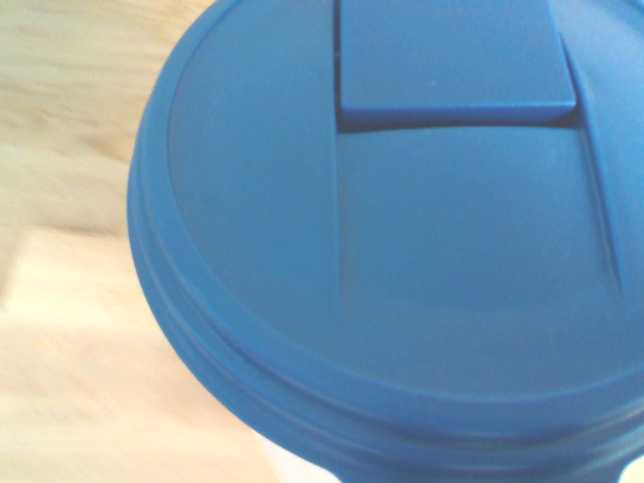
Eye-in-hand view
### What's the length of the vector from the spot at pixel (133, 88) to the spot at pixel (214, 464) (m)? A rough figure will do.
0.24 m.

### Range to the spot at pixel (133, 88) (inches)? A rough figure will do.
16 in.

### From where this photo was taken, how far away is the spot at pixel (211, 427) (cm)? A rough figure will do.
33 cm.

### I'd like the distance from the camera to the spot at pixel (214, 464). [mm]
325 mm.

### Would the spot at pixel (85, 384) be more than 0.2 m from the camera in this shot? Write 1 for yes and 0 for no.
1

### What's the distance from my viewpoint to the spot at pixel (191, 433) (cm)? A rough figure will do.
33 cm.

